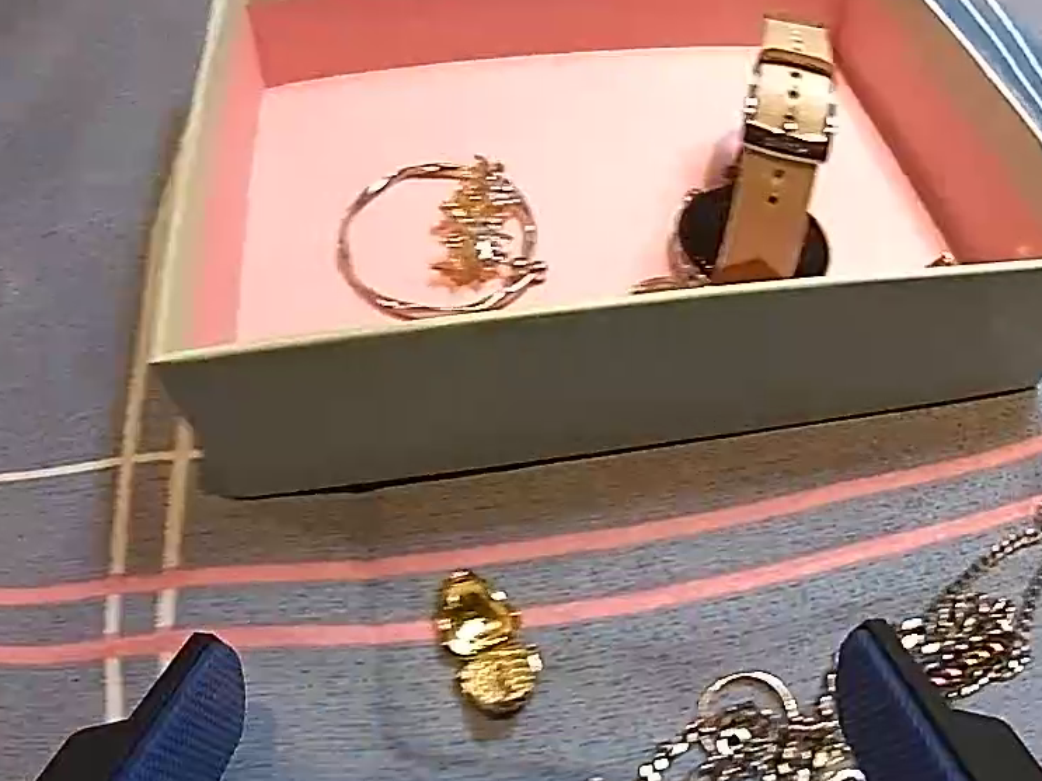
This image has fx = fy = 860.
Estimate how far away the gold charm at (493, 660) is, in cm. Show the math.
Actual size ≈ 2.9 cm
Edges: (450, 574), (518, 710)
Apparent size = √((518 - 450)² + (710 - 574)²) = 152 px
Depth = focal length × actual size / apparent size = 860 × 2.9 / 152 = 16.4 cm
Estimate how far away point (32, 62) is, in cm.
26.1
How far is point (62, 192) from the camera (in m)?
0.226
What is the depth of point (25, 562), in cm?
16.4
